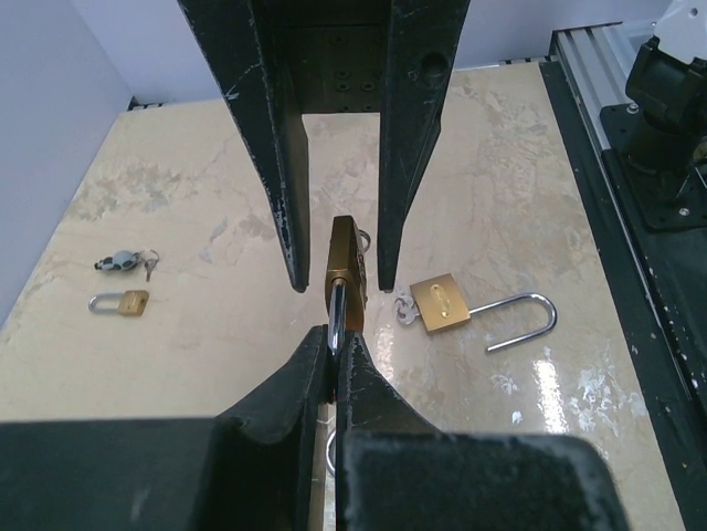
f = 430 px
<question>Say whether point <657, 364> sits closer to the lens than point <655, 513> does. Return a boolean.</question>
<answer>False</answer>
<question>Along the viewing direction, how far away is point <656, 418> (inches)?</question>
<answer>14.2</answer>
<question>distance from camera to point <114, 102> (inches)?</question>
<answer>29.3</answer>
